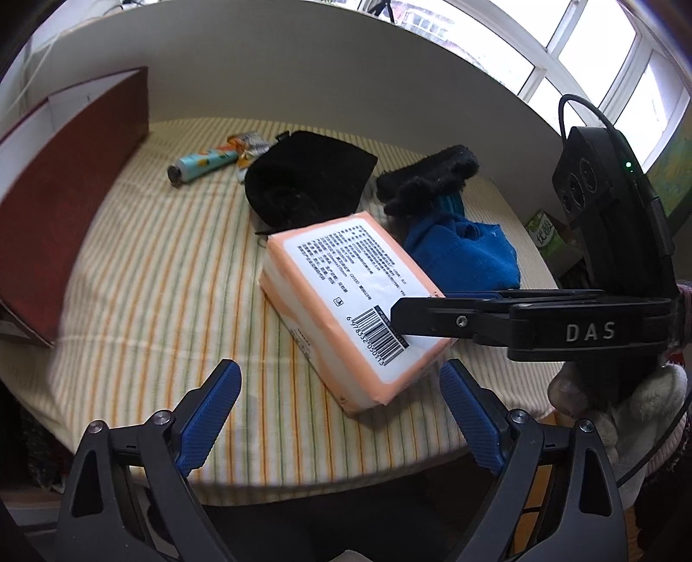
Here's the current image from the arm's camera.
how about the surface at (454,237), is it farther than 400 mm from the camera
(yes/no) no
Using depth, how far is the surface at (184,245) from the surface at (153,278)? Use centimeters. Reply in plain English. The distance of the surface at (184,245) from the surface at (153,278) is about 3.5 cm.
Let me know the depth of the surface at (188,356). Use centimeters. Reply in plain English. The camera is separated from the surface at (188,356) by 13.6 cm.
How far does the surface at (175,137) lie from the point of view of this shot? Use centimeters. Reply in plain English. The camera sees the surface at (175,137) at a depth of 25.0 cm.
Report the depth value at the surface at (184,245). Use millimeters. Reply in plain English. In camera coordinates, the surface at (184,245) has a depth of 174 mm.
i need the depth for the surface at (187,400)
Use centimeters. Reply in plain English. The surface at (187,400) lies at roughly 7.7 cm from the camera.
